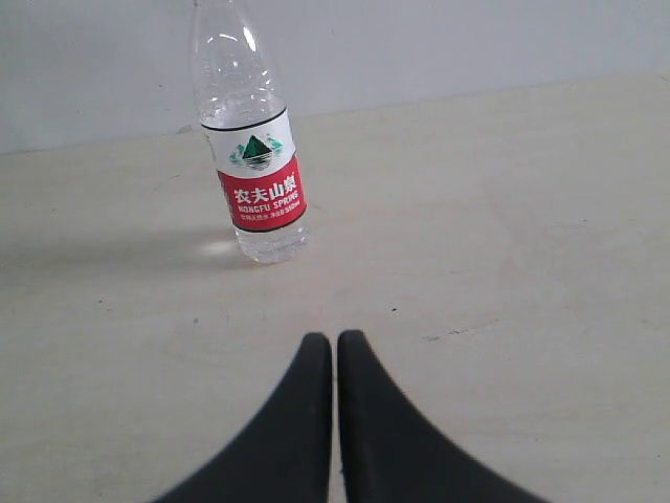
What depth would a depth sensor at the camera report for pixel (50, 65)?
65.0cm

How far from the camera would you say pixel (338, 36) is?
64.0cm

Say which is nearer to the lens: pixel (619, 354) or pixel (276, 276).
pixel (619, 354)

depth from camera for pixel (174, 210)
53.3cm

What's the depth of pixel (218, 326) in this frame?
38.6cm

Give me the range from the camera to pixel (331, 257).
43.9cm

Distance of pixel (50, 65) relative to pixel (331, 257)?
46.9cm

